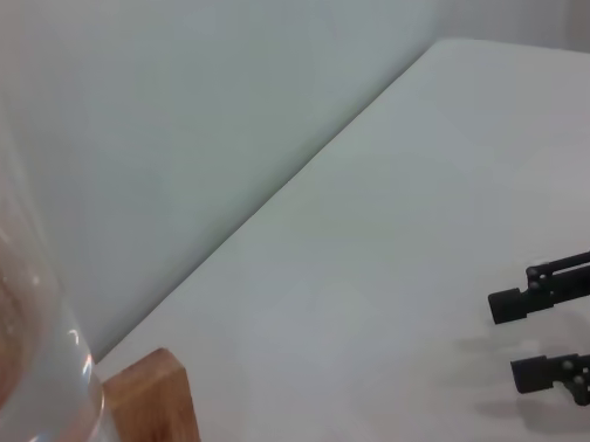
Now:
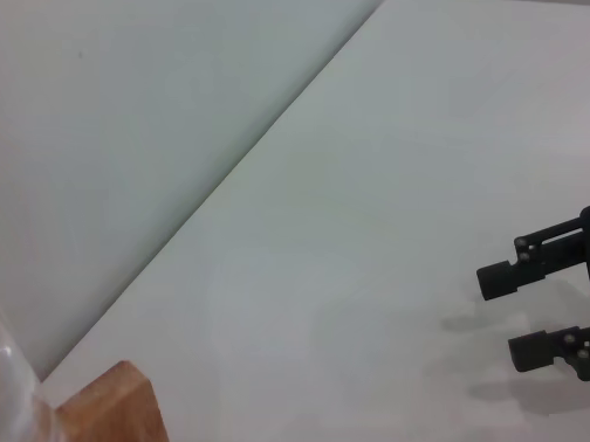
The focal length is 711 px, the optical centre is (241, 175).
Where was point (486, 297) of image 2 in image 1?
[496, 321]
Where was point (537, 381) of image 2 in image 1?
[542, 403]
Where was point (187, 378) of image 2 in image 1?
[216, 375]
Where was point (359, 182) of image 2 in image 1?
[391, 210]
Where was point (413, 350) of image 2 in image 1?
[427, 366]
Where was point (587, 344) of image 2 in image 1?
[585, 370]
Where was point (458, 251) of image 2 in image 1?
[478, 280]
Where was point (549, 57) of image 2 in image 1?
[586, 104]
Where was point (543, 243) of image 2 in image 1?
[554, 274]
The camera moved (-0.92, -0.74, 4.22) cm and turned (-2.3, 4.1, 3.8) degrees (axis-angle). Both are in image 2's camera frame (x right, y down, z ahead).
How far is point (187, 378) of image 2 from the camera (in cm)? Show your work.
Same point in image 1: (216, 375)
Lens distortion: small
Without the rotation = (216, 375) rotated by (2.3, -4.1, -3.8) degrees = (178, 348)
Parallax in y = 348 - 378 = -30 px
Pixels from centre = 348 - 175 = 173 px
Depth = (focal length * move down - pixels from centre * move ahead) / parallax = (711 * (-0.74) - 173 * 4.22) / (-30) = (-526.14 - 730.06) / (-30) = -1256.2 / (-30) = 41.9 cm
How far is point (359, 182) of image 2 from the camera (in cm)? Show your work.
Same point in image 1: (391, 210)
Lens distortion: small
Without the rotation = (391, 210) rotated by (2.3, -4.1, -3.8) degrees = (339, 173)
Parallax in x = 339 - 359 = -20 px
Pixels from centre = 339 - 241 = 98 px
Depth = (focal length * move right - pixels from centre * move ahead) / parallax = (711 * (-0.92) - 98 * 4.22) / (-20) = (-654.12 - 413.56) / (-20) = -1067.68 / (-20) = 53.4 cm
